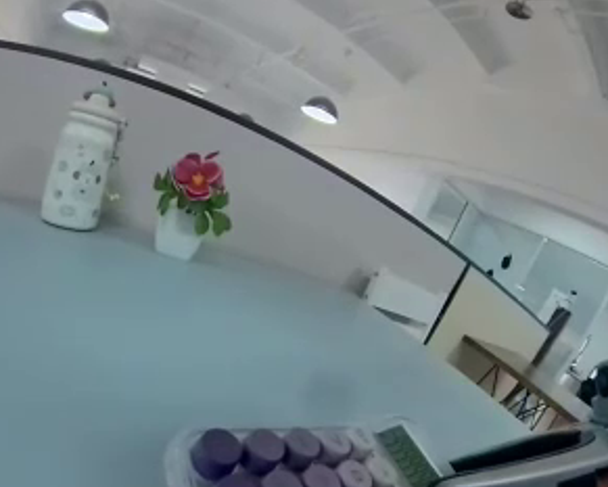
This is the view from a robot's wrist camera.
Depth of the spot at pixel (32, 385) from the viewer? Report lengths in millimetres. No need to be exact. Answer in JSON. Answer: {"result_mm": 113}
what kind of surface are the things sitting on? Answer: they're on a smooth, plain light blue-grey desktop.
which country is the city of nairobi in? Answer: kenya
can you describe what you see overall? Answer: it's a tilted, wide-angle view of a workspace with a patterned white bottle and a flower in a white pot near a low partition. at the bottom there's something with rows of round purple pieces, partly cut off by the frame. past the partition you can see hanging lamps, a wooden table and some glass panels.
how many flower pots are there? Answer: there's one flower pot.
